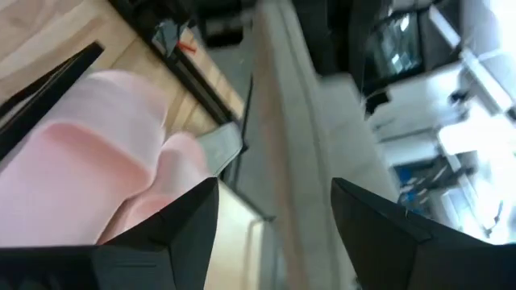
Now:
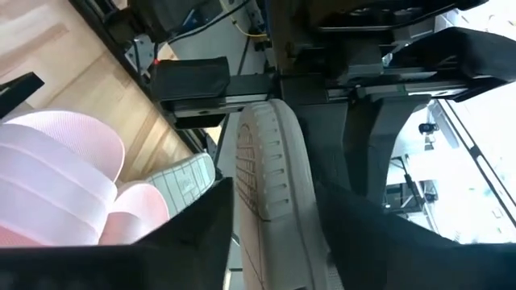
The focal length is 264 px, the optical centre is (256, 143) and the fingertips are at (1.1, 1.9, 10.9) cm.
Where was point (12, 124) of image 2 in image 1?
[88, 78]
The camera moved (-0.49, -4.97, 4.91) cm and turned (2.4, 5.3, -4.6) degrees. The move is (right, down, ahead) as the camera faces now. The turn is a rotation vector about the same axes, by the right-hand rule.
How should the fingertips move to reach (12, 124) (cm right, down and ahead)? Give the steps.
Match in image 1: (88, 78)
Lens distortion: small
Without the rotation = (88, 78) rotated by (-2.4, -5.3, 4.6) degrees = (59, 71)
Disparity in y = 71 - 124 = -53 px
Pixels from centre = 71 - 143 = -72 px
Depth = (focal length * move down - pixels from centre * move ahead) / disparity = (264 * (-4.97) - (-72) * 4.91) / (-53) = (-1312.08 - (-353.52)) / (-53) = -958.56 / (-53) = 18.1 cm
Right of the camera: about -16.9 cm
Down from the camera: about -1.3 cm
From the fingertips = (right, down, depth) - fingertips = (-16.9, -1.3, 18.1) - (1.1, 1.9, 10.9) = (-18.0, -3.2, 7.2) cm
If I closed now, would that point be between the fingertips? no
